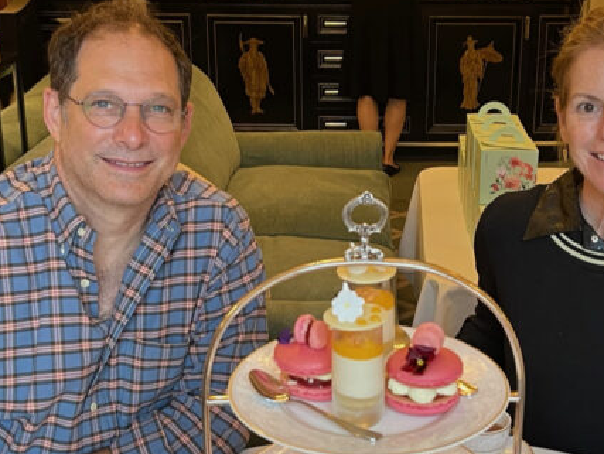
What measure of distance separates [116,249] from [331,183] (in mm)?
2160

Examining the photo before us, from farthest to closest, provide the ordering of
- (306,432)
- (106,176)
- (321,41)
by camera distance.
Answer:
(321,41) > (106,176) > (306,432)

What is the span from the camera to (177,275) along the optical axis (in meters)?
1.52

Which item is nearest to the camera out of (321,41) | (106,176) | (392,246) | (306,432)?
(306,432)

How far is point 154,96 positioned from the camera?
1.46m

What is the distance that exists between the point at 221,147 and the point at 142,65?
7.27 feet

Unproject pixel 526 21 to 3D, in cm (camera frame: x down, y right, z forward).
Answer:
(-109, 120, 549)

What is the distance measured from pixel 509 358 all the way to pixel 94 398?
0.65m

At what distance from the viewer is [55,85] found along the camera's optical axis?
4.99ft

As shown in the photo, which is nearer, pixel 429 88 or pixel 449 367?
pixel 449 367

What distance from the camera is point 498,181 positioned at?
8.95 feet

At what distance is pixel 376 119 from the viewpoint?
17.9ft

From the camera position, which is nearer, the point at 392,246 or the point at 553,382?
the point at 553,382

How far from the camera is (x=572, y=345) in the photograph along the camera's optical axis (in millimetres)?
1520

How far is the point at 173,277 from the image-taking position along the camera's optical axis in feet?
4.98

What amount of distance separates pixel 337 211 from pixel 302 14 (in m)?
2.36

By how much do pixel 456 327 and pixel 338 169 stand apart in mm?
1643

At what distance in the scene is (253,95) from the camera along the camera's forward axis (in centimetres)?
569

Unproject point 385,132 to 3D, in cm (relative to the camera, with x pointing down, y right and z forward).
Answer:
(-50, 45, 550)

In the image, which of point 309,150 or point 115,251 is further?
point 309,150

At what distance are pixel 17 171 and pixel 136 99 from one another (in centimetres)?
23

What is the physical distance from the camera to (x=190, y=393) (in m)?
1.54

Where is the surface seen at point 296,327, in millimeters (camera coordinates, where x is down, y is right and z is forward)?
(91, -5, 939)
